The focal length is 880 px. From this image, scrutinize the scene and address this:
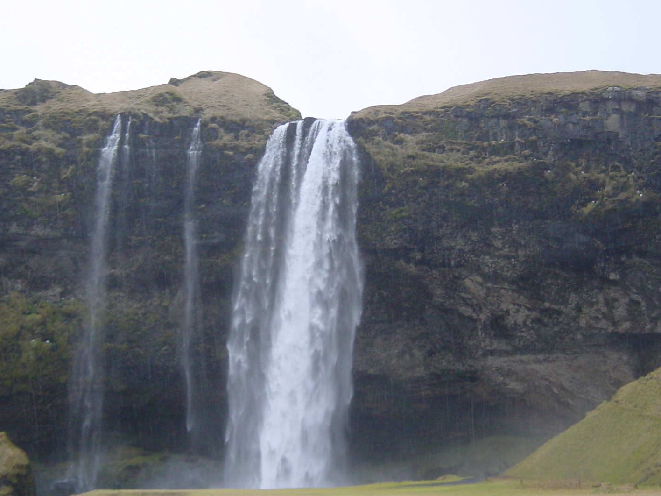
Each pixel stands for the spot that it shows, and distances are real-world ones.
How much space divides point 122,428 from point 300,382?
44.0 ft

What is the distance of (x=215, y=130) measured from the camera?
58454 millimetres

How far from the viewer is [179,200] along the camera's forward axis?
56214 millimetres

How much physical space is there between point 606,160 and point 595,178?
1604mm

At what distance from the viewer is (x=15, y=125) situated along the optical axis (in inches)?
2441

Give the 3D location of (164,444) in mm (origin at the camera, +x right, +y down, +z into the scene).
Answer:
(-10923, 12949, 57279)

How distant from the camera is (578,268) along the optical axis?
174 ft

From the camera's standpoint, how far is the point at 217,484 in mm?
53389

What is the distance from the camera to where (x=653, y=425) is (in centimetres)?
3812

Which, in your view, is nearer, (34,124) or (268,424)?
(268,424)

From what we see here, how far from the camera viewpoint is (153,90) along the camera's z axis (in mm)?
67801

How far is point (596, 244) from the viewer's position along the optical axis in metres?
52.9

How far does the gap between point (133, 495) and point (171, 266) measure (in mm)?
25547

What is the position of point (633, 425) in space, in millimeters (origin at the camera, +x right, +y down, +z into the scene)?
(13387, 7860, 38853)

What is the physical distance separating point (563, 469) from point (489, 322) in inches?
630

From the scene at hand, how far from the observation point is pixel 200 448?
185 feet

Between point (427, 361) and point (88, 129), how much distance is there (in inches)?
1098

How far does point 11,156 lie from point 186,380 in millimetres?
19602

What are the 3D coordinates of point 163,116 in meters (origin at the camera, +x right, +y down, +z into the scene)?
(-11.23, -8.80, 59.21)
